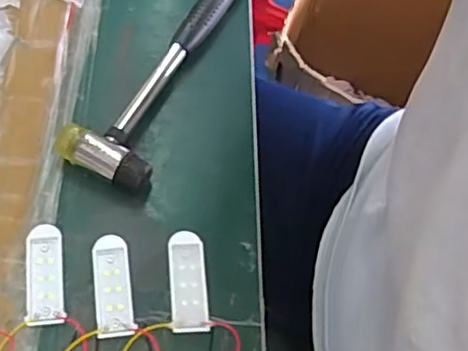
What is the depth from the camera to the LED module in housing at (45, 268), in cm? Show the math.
Edge pixels: (45, 224), (45, 325)
Physical size across the line of sight ≈ 5.8 cm
Size in the image = 325 − 224 = 101 px
Focal length ≈ 570 px
Distance from the camera = focal length × physical size ÷ size in the image = 570 × 5.8 ÷ 101 = 32.7 cm
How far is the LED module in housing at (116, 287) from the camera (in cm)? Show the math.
Edge pixels: (106, 235), (117, 337)
Physical size across the line of sight ≈ 5.9 cm
Size in the image = √((117 − 106)² + (337 − 235)²) = 103 px
Distance from the camera = focal length × physical size ÷ size in the image = 570 × 5.9 ÷ 103 = 32.7 cm
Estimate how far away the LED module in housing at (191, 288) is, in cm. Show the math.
Edge pixels: (186, 231), (191, 333)
Physical size across the line of sight ≈ 5.9 cm
Size in the image = √((191 − 186)² + (333 − 231)²) = 102 px
Distance from the camera = focal length × physical size ÷ size in the image = 570 × 5.9 ÷ 102 = 33.0 cm
